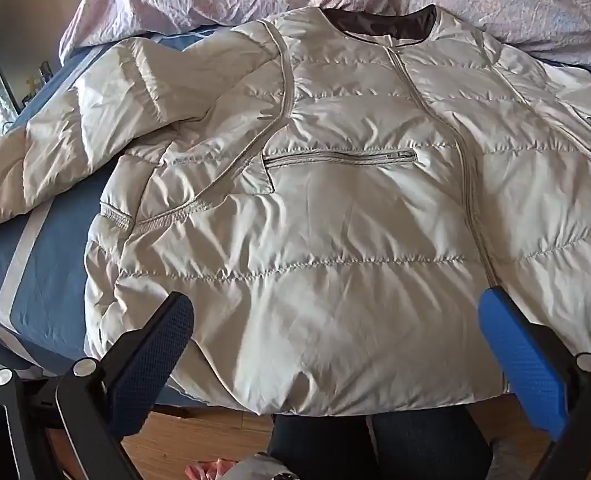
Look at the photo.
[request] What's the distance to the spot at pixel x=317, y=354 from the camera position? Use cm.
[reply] 17.3
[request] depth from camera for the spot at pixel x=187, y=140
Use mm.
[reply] 309
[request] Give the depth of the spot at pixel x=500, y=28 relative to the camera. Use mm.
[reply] 428
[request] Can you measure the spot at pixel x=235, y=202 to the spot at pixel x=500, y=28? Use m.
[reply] 0.540
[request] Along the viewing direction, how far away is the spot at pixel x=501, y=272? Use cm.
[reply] 22.0
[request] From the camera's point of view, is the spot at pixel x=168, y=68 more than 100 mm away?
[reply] yes
